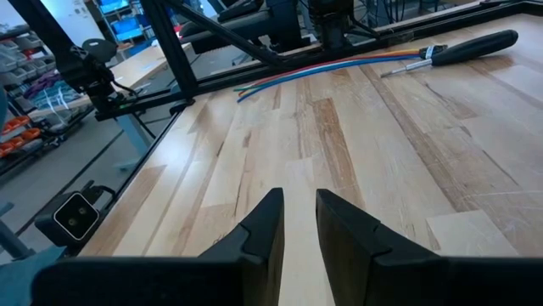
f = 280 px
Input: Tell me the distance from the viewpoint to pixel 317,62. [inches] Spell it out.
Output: twenty-four inches
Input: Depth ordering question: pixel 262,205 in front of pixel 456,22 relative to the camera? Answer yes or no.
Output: yes
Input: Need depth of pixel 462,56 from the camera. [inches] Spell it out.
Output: seventeen inches
